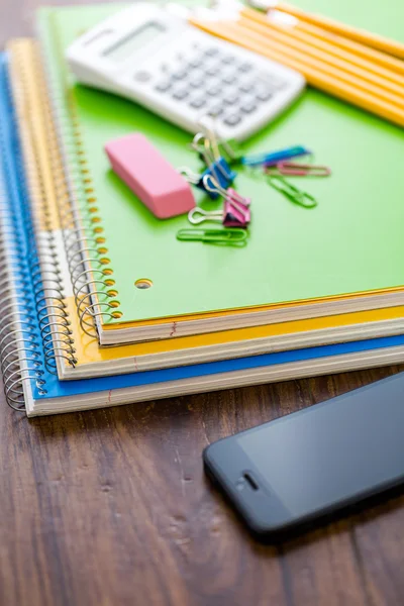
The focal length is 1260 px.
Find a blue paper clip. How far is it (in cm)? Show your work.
Location: (275, 157)
Opposite edges: (242, 163), (309, 149)
Apparent size = √((309 - 242)² + (163 - 149)²) = 68 px
Physical size ≈ 3.3 cm
Depth = focal length × physical size / apparent size = 1260 × 3.3 / 68 = 61.1 cm
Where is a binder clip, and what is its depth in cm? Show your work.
Location: (212, 163)
Opposite edges: (201, 132), (217, 197)
Apparent size = √((217 - 201)² + (197 - 132)²) = 67 px
Physical size ≈ 3.2 cm
Depth = focal length × physical size / apparent size = 1260 × 3.2 / 67 = 60.2 cm
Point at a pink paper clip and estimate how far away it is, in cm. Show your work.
Location: (299, 170)
Opposite edges: (267, 169), (330, 171)
Apparent size = √((330 - 267)² + (171 - 169)²) = 63 px
Physical size ≈ 3.1 cm
Depth = focal length × physical size / apparent size = 1260 × 3.1 / 63 = 62.0 cm
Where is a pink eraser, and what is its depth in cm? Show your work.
Location: (149, 176)
Opposite edges: (114, 139), (185, 212)
Apparent size = √((185 - 114)² + (212 - 139)²) = 102 px
Physical size ≈ 4.7 cm
Depth = focal length × physical size / apparent size = 1260 × 4.7 / 102 = 58.1 cm
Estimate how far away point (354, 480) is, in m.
0.483
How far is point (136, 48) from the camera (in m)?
0.674
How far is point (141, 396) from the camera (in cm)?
52.4
